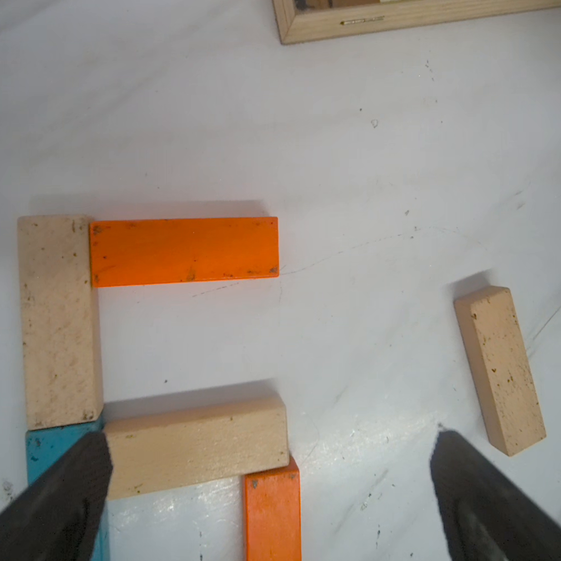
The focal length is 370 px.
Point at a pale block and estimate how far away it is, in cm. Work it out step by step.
Location: (61, 319)
Opposite edges: (54, 216), (65, 425)
Apparent size = sqrt((65 - 54)**2 + (425 - 216)**2) = 209 px
Physical size ~ 8.8 cm
Depth = focal length * physical size / apparent size = 370 * 8.8 / 209 = 15.6 cm
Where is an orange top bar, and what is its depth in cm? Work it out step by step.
Location: (146, 250)
Opposite edges: (91, 254), (278, 246)
Apparent size = sqrt((278 - 91)**2 + (254 - 246)**2) = 187 px
Physical size ~ 8.8 cm
Depth = focal length * physical size / apparent size = 370 * 8.8 / 187 = 17.4 cm
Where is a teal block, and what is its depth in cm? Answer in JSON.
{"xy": [50, 442], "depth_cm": 16.7}
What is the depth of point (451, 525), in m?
0.09
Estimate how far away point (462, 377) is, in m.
0.23
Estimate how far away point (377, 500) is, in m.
0.22
